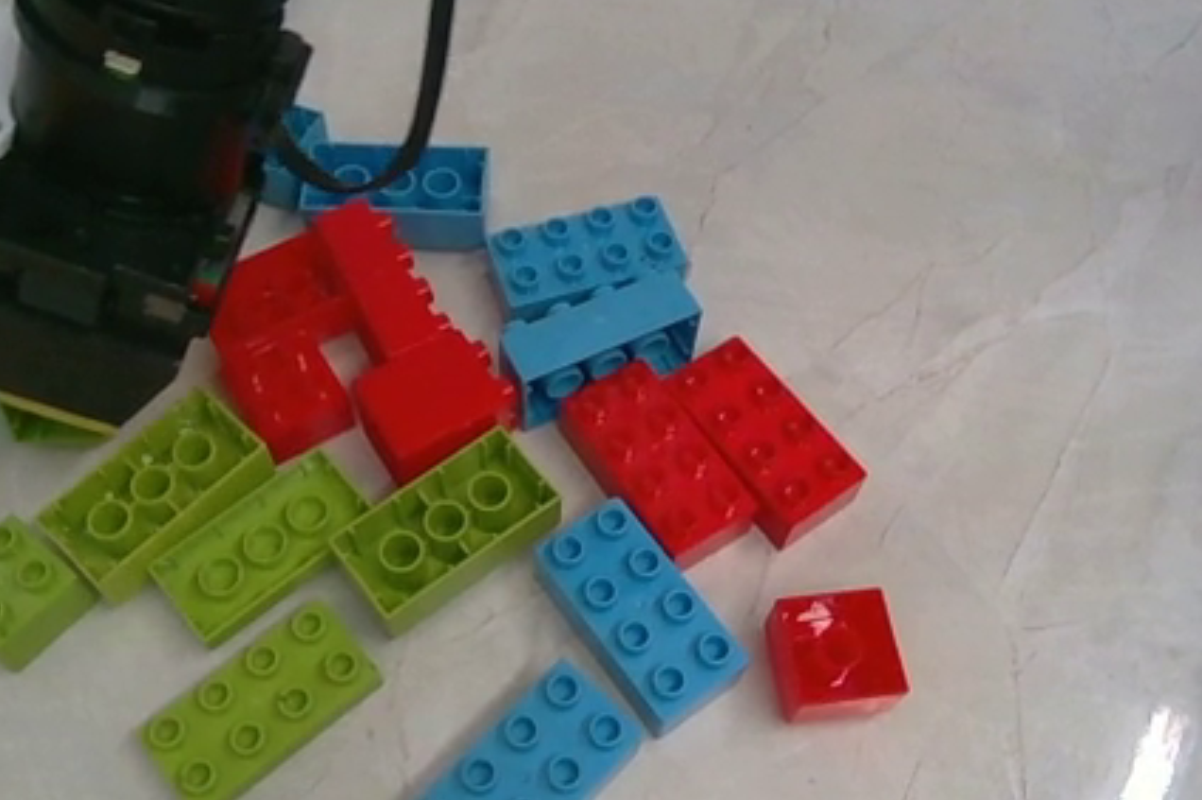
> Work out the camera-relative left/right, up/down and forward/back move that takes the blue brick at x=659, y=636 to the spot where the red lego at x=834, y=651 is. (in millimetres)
49 right, 3 down, 5 back
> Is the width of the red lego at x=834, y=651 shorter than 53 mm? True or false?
True.
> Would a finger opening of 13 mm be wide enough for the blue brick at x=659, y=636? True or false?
False.
